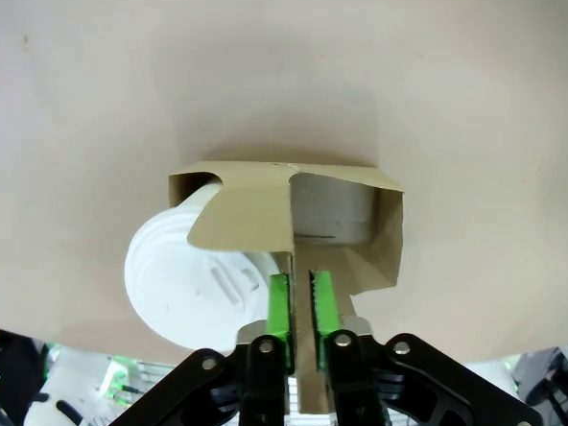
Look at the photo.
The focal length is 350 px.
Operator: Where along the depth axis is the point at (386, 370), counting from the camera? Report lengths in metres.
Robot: 0.092 m
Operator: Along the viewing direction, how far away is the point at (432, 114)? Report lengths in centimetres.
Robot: 30.9 cm
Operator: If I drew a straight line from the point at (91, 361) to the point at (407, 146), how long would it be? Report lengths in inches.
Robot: 26.1 in
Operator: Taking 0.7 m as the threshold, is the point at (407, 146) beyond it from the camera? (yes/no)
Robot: no
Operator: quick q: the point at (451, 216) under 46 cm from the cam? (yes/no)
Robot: yes
